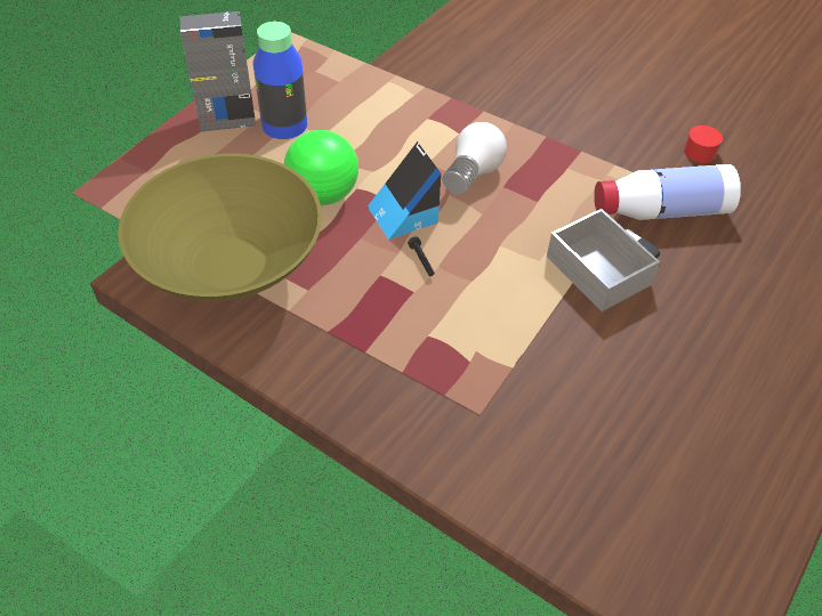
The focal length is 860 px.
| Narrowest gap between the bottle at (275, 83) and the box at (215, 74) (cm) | 0.5cm |
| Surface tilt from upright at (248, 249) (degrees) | 90 degrees |
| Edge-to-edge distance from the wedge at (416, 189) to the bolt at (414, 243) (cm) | 1.5cm |
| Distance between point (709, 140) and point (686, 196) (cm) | 10.5cm |
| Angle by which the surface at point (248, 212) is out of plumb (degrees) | 50 degrees |
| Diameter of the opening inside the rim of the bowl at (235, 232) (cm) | 15.6cm |
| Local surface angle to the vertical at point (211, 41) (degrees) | 0 degrees |
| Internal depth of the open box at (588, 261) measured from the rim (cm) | 2.7cm |
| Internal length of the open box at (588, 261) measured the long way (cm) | 6.9cm |
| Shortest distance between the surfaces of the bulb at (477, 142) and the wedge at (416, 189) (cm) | 1.7cm |
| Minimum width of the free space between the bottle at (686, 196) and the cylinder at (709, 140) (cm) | 3.9cm |
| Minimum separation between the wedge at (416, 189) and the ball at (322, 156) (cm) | 2.1cm |
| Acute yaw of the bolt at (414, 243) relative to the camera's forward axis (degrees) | 23 degrees |
